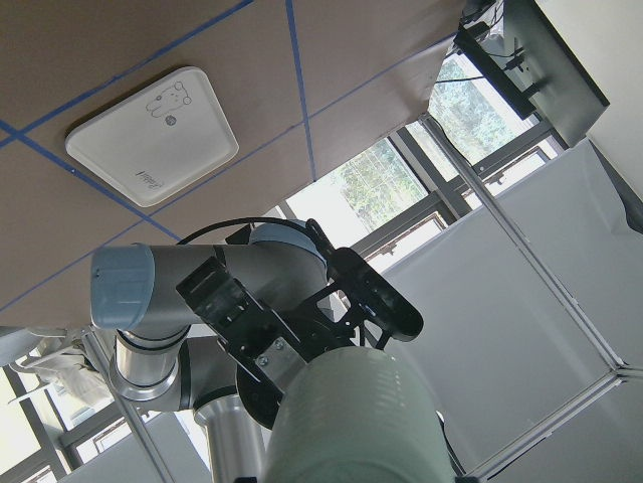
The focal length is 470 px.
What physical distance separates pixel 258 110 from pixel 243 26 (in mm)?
222

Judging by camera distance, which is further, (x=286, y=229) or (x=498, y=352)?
(x=498, y=352)

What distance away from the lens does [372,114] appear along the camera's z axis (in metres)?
1.19

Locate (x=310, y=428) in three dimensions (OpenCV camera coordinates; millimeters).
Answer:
(-4, 68, 171)

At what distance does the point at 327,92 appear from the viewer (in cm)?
95.1

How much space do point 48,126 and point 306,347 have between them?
50.2cm

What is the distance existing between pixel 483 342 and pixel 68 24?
2.25m

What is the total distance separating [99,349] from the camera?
1.33 metres

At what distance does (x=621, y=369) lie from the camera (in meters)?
1.21

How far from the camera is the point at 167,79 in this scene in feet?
2.13

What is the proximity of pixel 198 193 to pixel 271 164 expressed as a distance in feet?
0.63

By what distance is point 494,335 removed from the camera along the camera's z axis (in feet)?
7.64

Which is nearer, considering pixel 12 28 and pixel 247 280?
pixel 247 280

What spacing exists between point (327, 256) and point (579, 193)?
8.441ft

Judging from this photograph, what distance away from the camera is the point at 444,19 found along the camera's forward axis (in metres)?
0.97

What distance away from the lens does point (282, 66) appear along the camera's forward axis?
2.584 ft

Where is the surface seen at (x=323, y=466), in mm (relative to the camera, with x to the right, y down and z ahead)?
(0, 76, 160)

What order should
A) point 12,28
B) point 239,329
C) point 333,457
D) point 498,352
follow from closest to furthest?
point 333,457 → point 239,329 → point 12,28 → point 498,352

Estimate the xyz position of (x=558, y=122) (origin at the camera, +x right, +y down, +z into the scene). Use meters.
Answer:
(0.583, -0.299, 1.149)

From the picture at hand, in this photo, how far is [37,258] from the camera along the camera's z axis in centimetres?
86.7

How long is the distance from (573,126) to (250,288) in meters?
0.97

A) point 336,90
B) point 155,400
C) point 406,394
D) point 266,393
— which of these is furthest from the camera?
point 336,90

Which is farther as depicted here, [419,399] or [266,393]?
[266,393]
